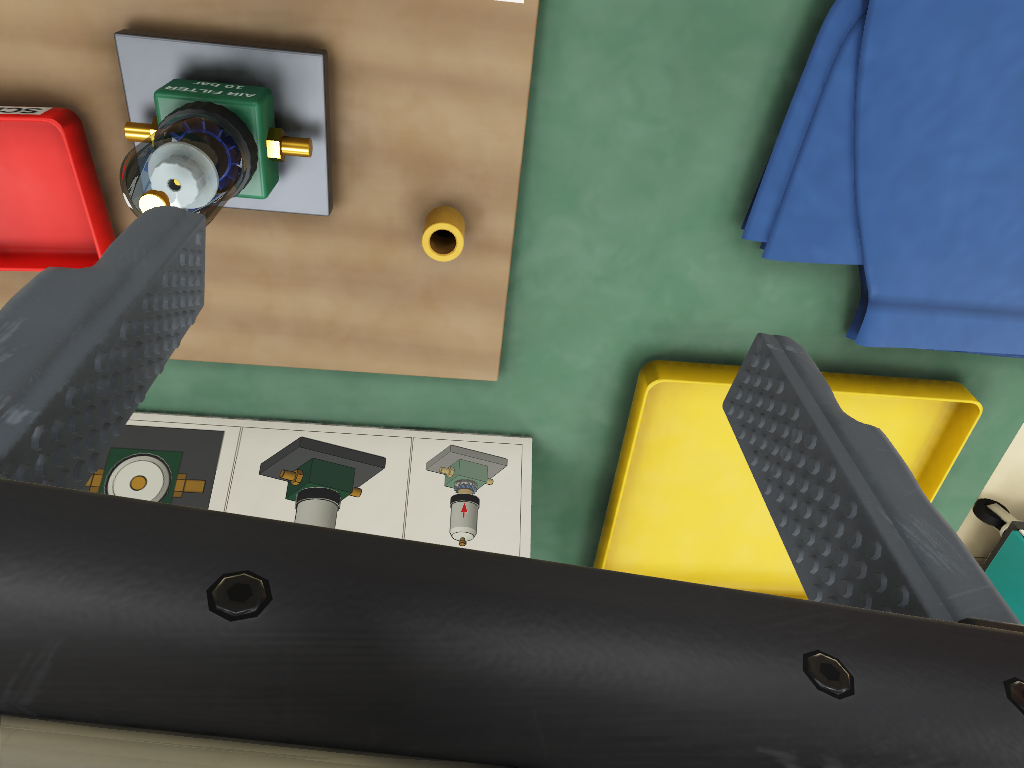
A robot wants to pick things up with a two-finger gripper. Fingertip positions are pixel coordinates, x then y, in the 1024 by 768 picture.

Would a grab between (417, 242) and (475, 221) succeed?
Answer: Yes

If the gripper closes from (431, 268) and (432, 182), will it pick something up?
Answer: Yes

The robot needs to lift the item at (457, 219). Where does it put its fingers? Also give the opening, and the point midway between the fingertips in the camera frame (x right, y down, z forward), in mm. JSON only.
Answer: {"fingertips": [[409, 223], [477, 232]], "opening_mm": 51, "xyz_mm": [-51, -116, 552]}

